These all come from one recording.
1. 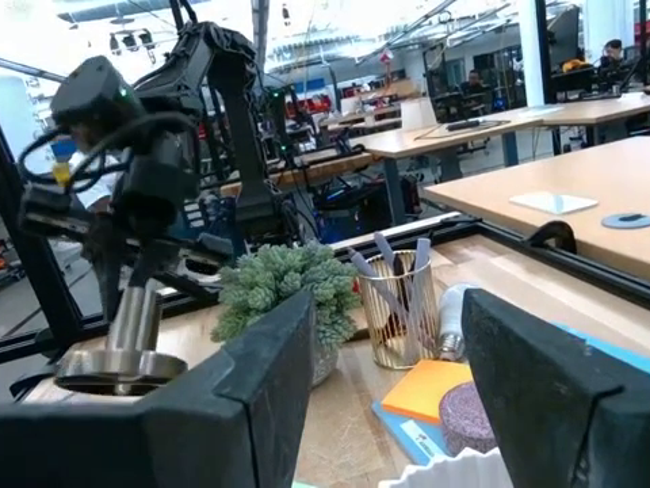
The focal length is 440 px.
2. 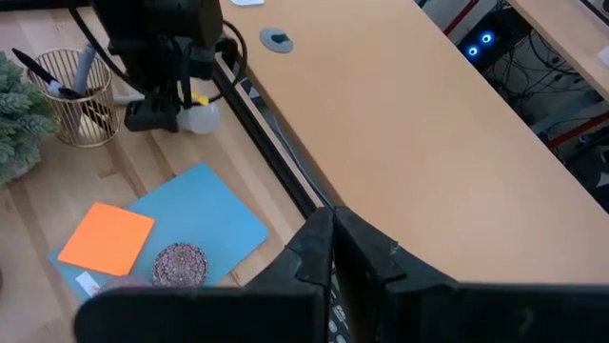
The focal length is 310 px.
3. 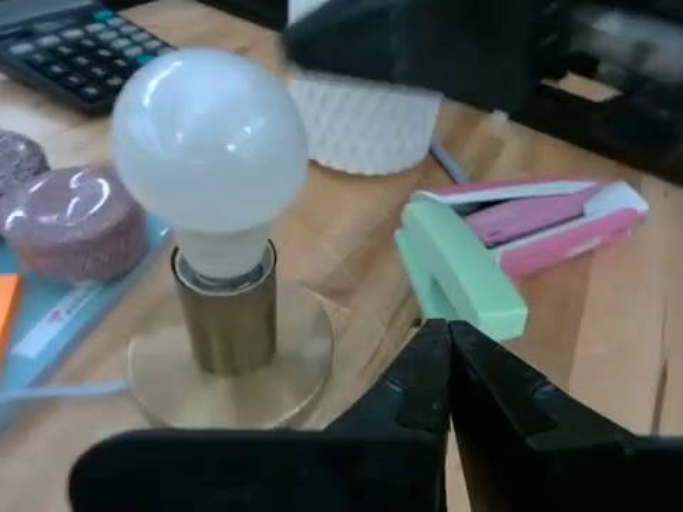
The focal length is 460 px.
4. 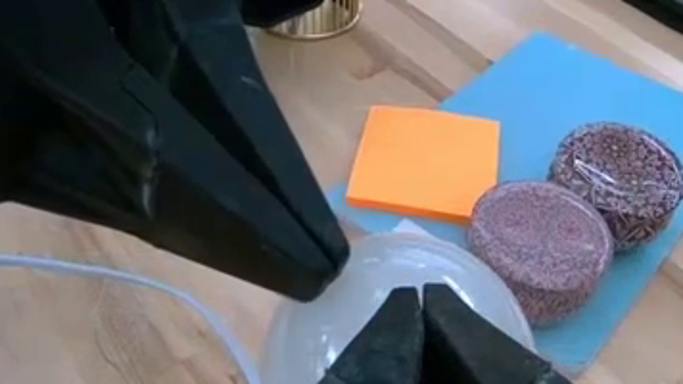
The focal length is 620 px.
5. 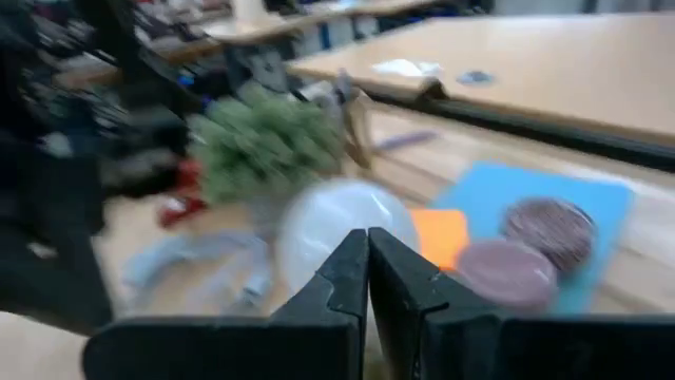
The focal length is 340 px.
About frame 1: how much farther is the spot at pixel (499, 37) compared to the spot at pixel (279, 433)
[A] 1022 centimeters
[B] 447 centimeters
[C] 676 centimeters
B

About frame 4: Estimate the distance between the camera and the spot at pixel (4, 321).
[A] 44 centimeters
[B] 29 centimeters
B

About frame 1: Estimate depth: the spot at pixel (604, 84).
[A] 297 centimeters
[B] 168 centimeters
A

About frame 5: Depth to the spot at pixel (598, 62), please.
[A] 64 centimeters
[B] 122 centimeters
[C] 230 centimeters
A

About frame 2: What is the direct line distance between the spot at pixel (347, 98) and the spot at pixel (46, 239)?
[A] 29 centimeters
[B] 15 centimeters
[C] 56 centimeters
C

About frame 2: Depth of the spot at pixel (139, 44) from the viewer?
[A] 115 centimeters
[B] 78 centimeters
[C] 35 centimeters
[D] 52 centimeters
C

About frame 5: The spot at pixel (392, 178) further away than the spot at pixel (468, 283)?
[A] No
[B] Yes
B

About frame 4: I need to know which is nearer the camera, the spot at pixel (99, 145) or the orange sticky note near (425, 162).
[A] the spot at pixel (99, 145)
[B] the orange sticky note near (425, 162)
A

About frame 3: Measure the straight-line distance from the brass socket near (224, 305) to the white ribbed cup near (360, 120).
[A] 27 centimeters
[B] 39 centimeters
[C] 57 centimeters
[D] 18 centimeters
D

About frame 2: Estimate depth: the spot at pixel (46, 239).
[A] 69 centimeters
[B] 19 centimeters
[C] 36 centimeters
C

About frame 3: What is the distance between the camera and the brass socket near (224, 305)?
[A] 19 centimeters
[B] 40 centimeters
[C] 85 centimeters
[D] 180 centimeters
A

